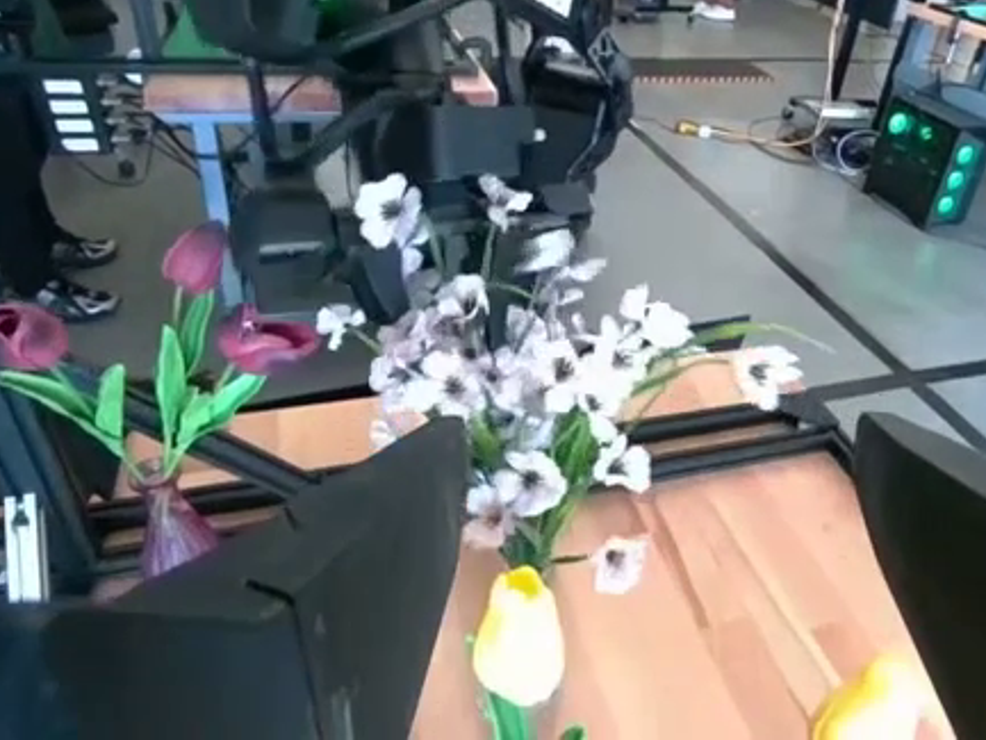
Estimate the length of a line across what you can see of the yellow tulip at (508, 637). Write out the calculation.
Actual span ≈ 3.2 cm
Edges: (477, 637), (561, 637)
Span in pixels = 561 − 477 = 84 px
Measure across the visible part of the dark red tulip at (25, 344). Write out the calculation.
Actual span ≈ 3.4 cm
Edges: (25, 303), (25, 370)
Span in pixels = 370 − 303 = 67 px
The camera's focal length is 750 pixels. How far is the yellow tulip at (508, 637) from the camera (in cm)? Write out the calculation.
Distance from the camera = focal length × actual span ÷ span in pixels = 750 × 3.2 ÷ 84 = 28.6 cm
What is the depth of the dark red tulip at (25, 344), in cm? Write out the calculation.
Distance from the camera = focal length × actual span ÷ span in pixels = 750 × 3.4 ÷ 67 = 38.1 cm
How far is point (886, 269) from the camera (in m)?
2.996
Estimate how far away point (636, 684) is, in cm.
57.6
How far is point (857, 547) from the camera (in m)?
0.710
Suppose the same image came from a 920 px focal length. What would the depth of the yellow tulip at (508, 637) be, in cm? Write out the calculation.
Distance from the camera = focal length × actual span ÷ span in pixels = 920 × 3.2 ÷ 84 = 35.0 cm
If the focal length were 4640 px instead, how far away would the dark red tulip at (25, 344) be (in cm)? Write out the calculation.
Distance from the camera = focal length × actual span ÷ span in pixels = 4640 × 3.4 ÷ 67 = 235.5 cm
